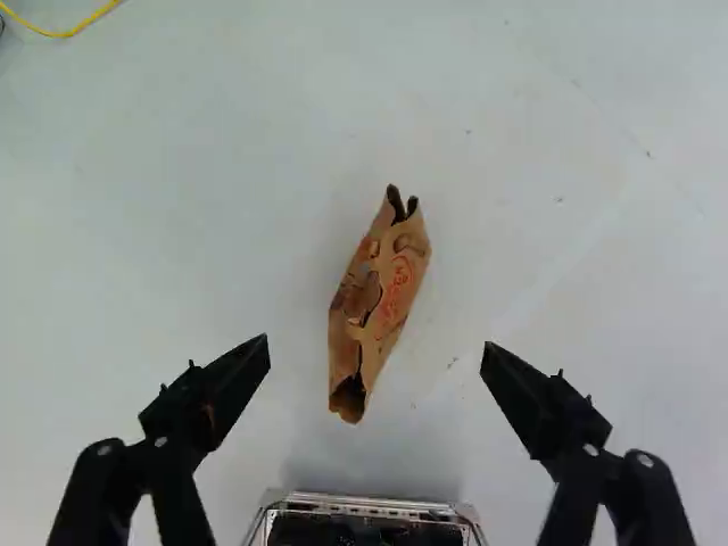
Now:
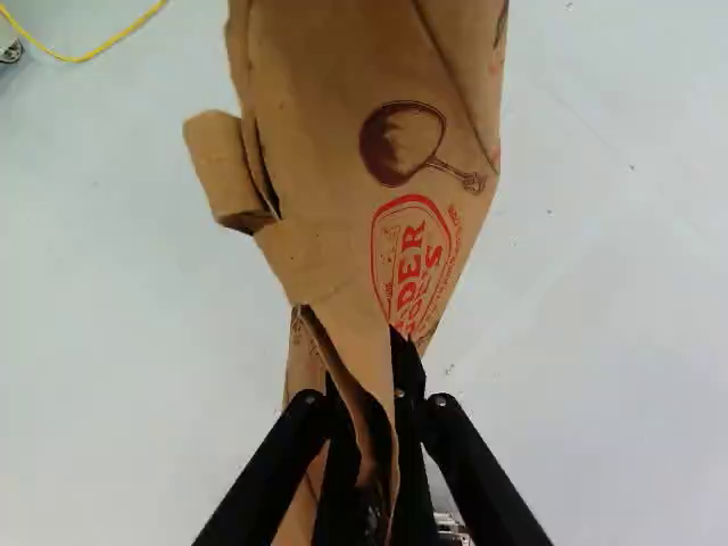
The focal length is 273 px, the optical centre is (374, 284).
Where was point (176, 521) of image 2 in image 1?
hidden
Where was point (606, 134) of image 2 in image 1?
[620, 117]
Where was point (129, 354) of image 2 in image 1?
[123, 345]
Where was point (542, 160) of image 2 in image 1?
[552, 144]
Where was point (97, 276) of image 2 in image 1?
[87, 266]
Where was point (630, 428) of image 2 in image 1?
[631, 420]
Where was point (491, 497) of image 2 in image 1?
on the gripper
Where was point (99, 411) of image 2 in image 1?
[96, 402]
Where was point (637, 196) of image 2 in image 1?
[650, 183]
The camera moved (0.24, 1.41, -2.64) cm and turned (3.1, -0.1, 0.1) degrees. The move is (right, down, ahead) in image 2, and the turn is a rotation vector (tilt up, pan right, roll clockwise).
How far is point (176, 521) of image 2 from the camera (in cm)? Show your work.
In image 1: hidden, so can't triangulate
Depth by eye ≈ 78.0 cm
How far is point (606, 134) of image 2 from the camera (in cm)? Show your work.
In image 1: (620, 117)
Lens distortion: small
With the camera's turn undone = (620, 117) rotated by (-3.1, 0.1, -0.1) degrees = (613, 136)
Disparity in x = 613 - 606 = 7 px, too small to triangulate
Depth by eye ≈ 80.8 cm
